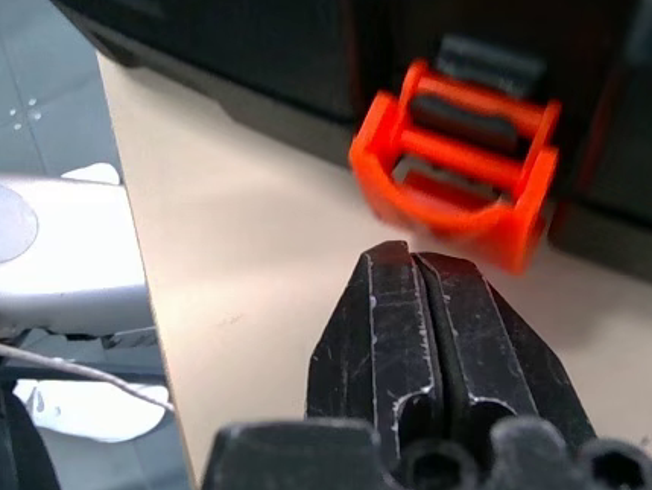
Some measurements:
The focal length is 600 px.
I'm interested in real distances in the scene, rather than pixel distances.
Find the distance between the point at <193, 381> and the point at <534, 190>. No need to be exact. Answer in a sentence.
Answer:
It's about 3 in.
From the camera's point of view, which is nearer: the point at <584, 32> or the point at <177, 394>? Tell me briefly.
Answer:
Going with the point at <584, 32>.
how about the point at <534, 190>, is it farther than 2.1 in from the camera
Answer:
yep
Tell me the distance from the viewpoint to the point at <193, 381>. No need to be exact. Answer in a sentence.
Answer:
I'd estimate 5 in.
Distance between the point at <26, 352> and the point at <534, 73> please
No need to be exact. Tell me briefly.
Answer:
12 in or so.
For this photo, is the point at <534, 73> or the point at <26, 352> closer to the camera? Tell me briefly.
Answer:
The point at <534, 73>.
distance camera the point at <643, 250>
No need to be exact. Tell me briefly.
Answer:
Looks like 4 in.
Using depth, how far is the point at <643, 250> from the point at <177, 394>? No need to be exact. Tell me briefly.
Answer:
Around 4 in, point to point.
